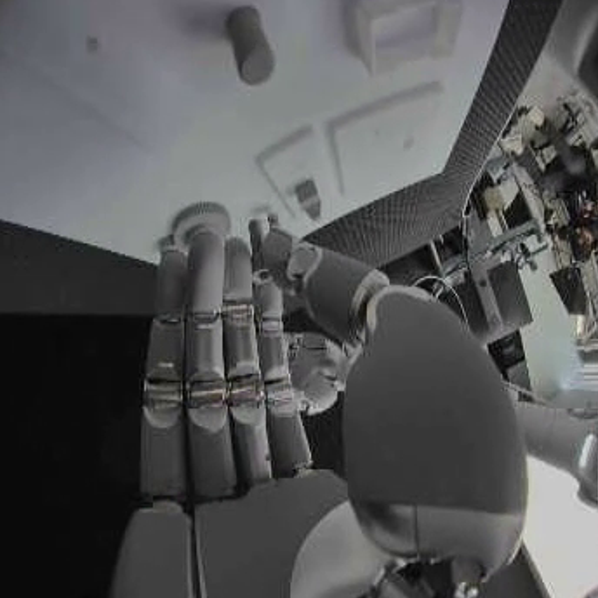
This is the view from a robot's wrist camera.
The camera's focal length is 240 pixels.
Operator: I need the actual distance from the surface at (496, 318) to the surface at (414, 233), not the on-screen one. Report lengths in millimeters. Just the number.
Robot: 832
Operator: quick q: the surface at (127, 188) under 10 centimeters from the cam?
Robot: nope
